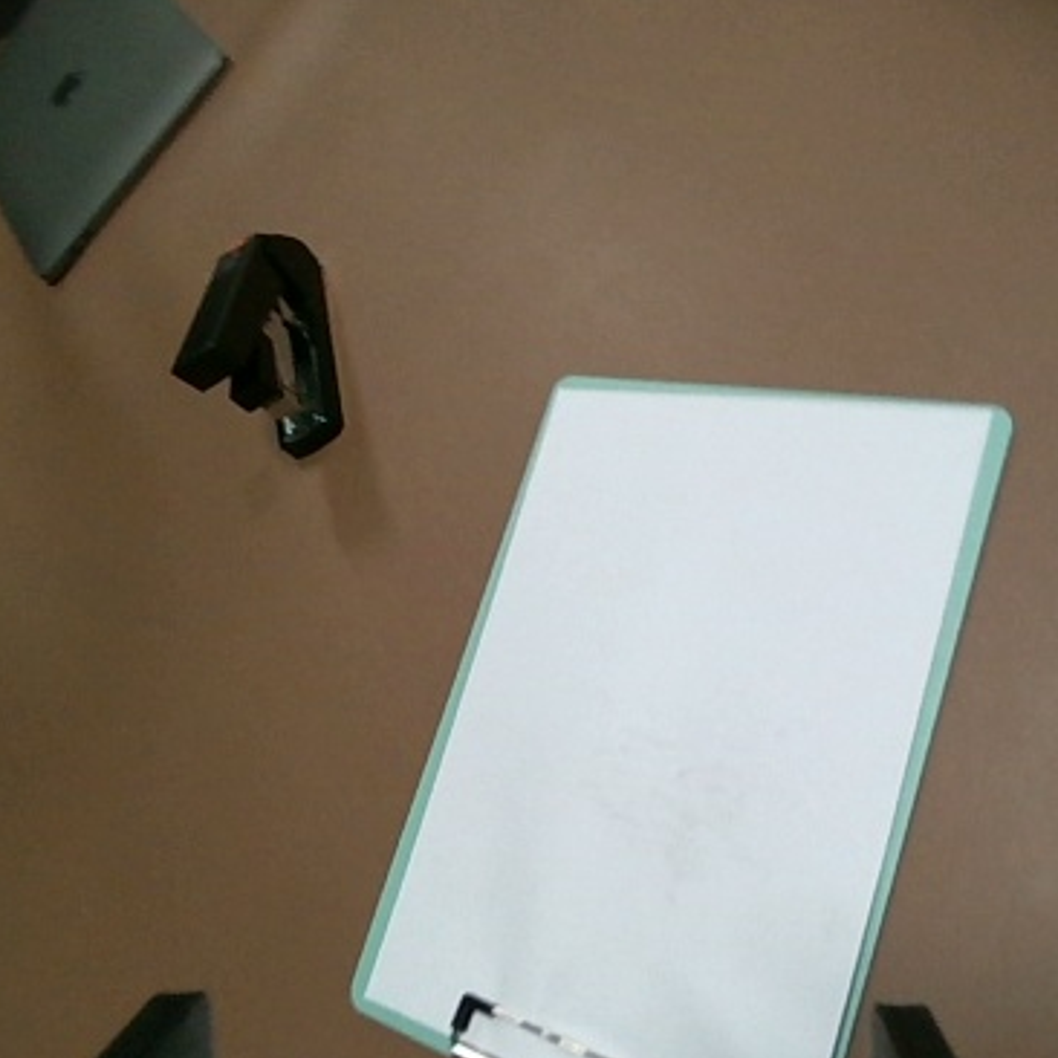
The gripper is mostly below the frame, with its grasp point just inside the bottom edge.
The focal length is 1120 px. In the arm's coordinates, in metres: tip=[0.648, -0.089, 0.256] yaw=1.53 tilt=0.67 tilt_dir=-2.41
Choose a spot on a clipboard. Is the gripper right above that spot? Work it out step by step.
Clipboard: pixel (640, 877)
Spot straight below the gripper: (955, 1015)
Offset right in the picture ≈ -0.118 m
Offset up in the picture ≈ 0.055 m
Picture right, in the arm's axes = (cos(yaw), sin(yaw)) = (cos(1.53), sin(1.53)) = (0.041, 0.999)
Picture up, in the arm's axes = (-sin(yaw), cos(yaw)) = (-0.999, 0.041)
Move = offset right * picture right + offset up * picture up = -0.118 * (0.041, 0.999) + 0.055 * (-0.999, 0.041) = (-0.060, -0.116) m
Target = tip + move = (0.648, -0.089) + (-0.060, -0.116) = (0.588, -0.205) m
Length of the move = sqrt((-0.060)^2 + (-0.116)^2) = 0.131 m
Lined up (within 0.02 m)? 0.131 >= 0.02, so no
